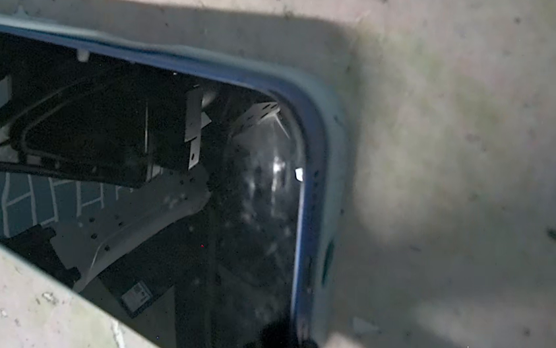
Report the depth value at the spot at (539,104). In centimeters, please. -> Depth: 7.8 centimeters.
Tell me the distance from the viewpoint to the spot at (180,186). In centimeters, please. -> Approximately 11.0 centimeters.
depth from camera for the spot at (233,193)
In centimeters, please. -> Depth: 10.3 centimeters.
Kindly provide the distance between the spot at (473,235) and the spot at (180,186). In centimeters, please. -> About 6.5 centimeters apart.
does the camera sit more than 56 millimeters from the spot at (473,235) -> Yep
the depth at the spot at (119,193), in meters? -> Estimated at 0.120 meters.
